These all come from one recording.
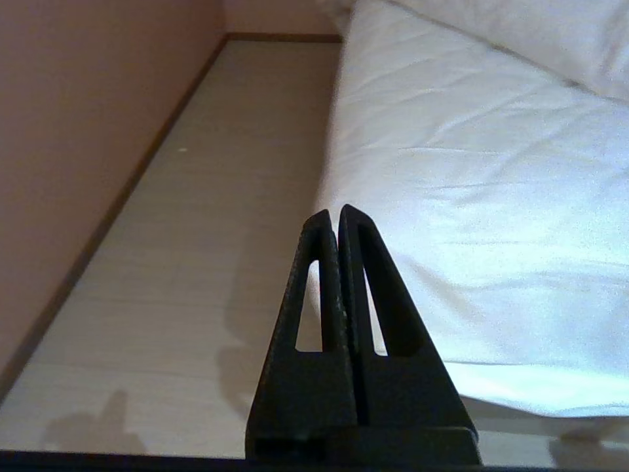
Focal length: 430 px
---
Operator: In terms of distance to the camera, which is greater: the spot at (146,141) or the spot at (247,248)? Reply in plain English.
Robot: Seen from the camera, of the spot at (146,141) and the spot at (247,248) the further one is the spot at (146,141).
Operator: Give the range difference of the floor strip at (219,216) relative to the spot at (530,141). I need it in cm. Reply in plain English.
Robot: In this image, the floor strip at (219,216) is behind the spot at (530,141) by roughly 71.8 cm.
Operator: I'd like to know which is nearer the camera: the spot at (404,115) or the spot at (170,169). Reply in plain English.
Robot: Of the spot at (170,169) and the spot at (404,115), the one nearer the lens is the spot at (404,115).
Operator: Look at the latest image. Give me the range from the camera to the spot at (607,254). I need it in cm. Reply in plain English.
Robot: Seen from the camera, the spot at (607,254) lies at a depth of 49.9 cm.
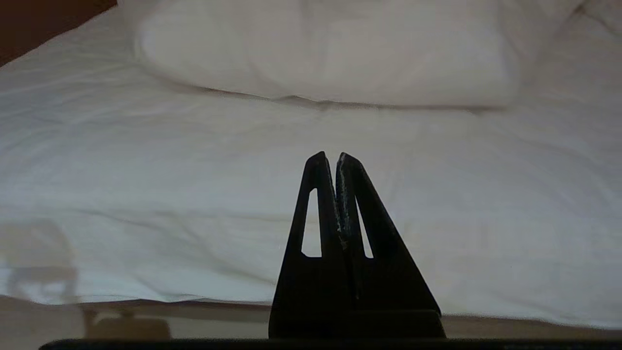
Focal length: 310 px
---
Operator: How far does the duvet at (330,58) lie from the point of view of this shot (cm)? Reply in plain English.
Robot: Seen from the camera, the duvet at (330,58) lies at a depth of 49.6 cm.
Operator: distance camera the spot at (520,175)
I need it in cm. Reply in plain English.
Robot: The spot at (520,175) is at a depth of 47.1 cm.
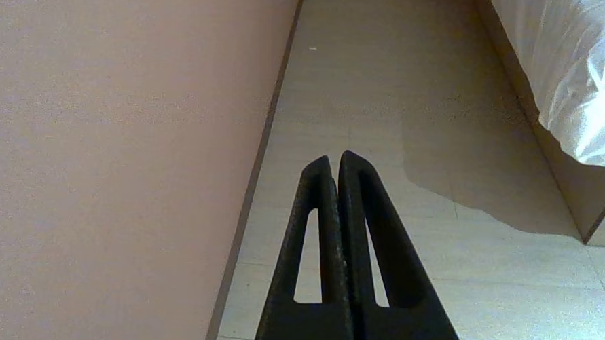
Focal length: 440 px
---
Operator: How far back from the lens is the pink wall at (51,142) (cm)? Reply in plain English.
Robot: The pink wall at (51,142) lies at roughly 38.6 cm from the camera.
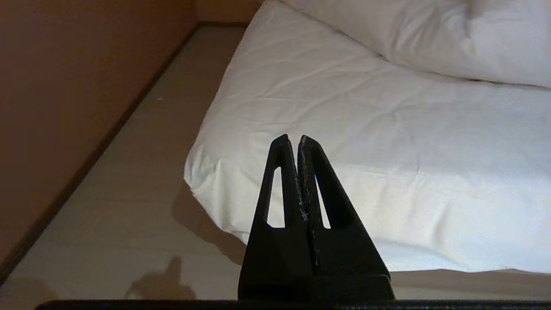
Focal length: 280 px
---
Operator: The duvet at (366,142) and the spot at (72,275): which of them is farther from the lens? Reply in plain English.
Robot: As for the duvet at (366,142) and the spot at (72,275), the farther away is the spot at (72,275).
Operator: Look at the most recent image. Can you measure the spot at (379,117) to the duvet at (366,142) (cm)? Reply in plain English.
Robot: Straight-line distance, the spot at (379,117) to the duvet at (366,142): 7.4 cm.
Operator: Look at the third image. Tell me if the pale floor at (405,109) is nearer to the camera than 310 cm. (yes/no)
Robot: yes
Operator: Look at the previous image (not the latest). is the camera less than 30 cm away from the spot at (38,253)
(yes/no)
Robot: no
